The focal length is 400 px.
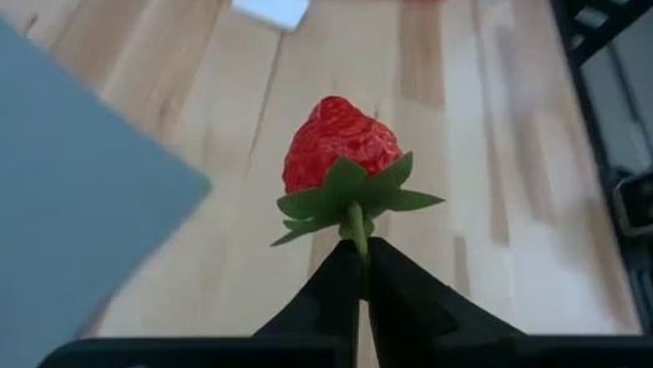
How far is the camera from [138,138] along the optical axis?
0.21 meters

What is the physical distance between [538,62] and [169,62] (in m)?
0.33

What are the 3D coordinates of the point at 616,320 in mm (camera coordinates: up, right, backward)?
(-90, 192, -264)

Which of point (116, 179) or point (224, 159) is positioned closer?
point (116, 179)

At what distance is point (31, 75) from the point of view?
0.21 m

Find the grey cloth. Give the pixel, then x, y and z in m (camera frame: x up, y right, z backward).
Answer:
[8,183], at (0.000, -0.146, -0.181)

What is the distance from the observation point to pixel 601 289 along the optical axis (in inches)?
10.74

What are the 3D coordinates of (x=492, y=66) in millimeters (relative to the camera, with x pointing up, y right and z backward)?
(103, 145, -353)

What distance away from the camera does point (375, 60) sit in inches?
12.09

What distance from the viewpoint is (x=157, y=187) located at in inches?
8.05

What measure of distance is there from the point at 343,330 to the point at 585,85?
432 millimetres

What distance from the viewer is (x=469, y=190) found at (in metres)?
0.28

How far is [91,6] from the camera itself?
9.65 inches

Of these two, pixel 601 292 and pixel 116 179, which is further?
pixel 601 292

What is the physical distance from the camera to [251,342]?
35 millimetres

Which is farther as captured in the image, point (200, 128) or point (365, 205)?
point (200, 128)

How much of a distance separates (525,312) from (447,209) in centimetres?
7.7

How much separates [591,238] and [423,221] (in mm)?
142
